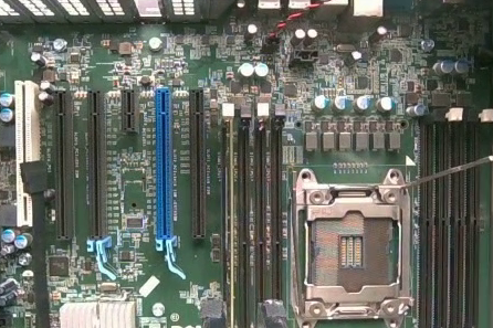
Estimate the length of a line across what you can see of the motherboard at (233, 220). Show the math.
True size ~ 30.7 cm
Edges: (1, 240), (489, 199)
Size in pixels = sqrt((489 - 1)**2 + (240 - 199)**2) = 490 px
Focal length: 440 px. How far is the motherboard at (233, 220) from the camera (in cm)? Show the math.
Depth = focal length * true size / size in pixels = 440 * 30.7 / 490 = 27.6 cm
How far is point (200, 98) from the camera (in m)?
0.26
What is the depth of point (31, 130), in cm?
25.5
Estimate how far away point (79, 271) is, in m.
0.27
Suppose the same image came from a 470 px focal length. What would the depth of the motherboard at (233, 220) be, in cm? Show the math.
Depth = focal length * true size / size in pixels = 470 * 30.7 / 490 = 29.4 cm
